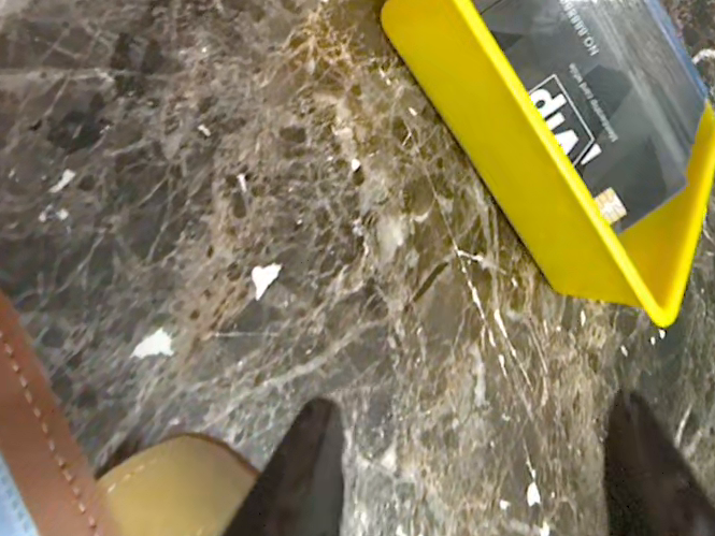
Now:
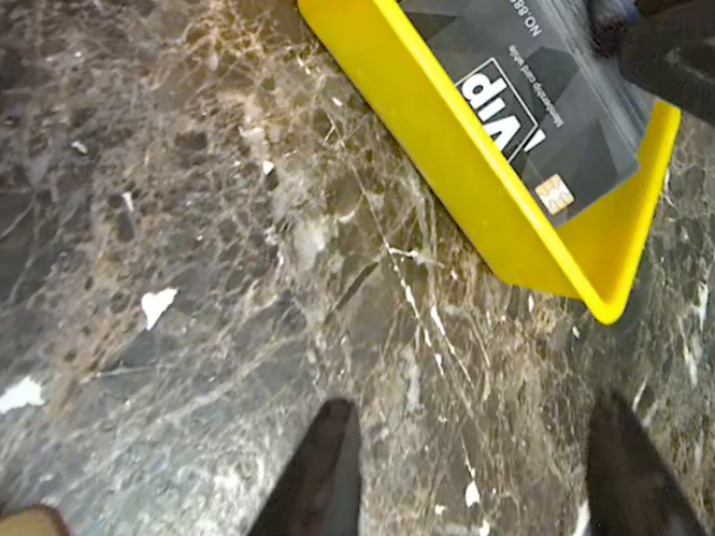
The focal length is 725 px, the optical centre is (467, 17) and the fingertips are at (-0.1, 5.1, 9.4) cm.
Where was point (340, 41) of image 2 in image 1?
[419, 53]
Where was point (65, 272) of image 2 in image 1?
[191, 239]
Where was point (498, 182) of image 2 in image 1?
[565, 185]
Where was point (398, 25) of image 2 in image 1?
[479, 33]
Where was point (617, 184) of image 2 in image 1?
[667, 199]
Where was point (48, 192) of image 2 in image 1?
[179, 167]
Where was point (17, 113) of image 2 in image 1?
[156, 96]
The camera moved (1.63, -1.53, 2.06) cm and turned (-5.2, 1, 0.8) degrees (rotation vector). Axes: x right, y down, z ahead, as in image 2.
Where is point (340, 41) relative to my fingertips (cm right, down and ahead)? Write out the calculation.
In image 1: (419, 53)
Lens distortion: small
Without the rotation = (419, 53) rotated by (5.2, -1, -0.8) degrees = (406, -12)
Parallax in x = 406 - 340 = 66 px
Pixels from centre = 406 - 467 = -61 px
Depth = (focal length · move right - pixels from centre · move ahead) / parallax = (725 · 1.63 - (-61) · 2.06) / 66 = (1181.75 - (-125.66)) / 66 = 1307.41 / 66 = 19.8 cm
Right of the camera = (x - centre x) · depth / focal length = (340 - 467) · 19.8 / 725 = -3.5 cm
Down from the camera = (y - centre y) · depth / focal length = (41 - 17) · 19.8 / 725 = 0.7 cm
From the fingertips = (right, down, depth) - fingertips = (-3.5, 0.7, 19.8) - (-0.1, 5.1, 9.4) = (-3.4, -4.4, 10.4) cm
Would the fingertips close on that exact spot? no
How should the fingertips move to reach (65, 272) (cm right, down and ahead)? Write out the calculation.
In image 1: (191, 239)
Lens distortion: small
Without the rotation = (191, 239) rotated by (5.2, -1, -0.8) degrees = (186, 174)
Parallax in x = 186 - 65 = 121 px
Pixels from centre = 186 - 467 = -281 px
Depth = (focal length · move right - pixels from centre · move ahead) / parallax = (725 · 1.63 - (-281) · 2.06) / 121 = (1181.75 - (-578.86)) / 121 = 1760.61 / 121 = 14.6 cm
Right of the camera ≈ -8.1 cm
Down from the camera ≈ 4.8 cm
From the fingertips = (right, down, depth) - fingertips = (-8.1, 4.8, 14.6) - (-0.1, 5.1, 9.4) = (-8.0, -0.3, 5.2) cm
Would the fingertips close on that exact spot? no
